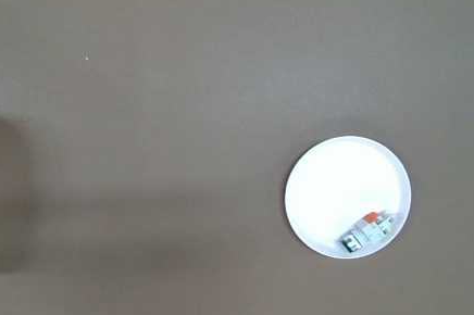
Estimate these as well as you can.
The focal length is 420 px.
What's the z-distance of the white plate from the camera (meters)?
~0.630 m

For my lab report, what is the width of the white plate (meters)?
~0.184 m

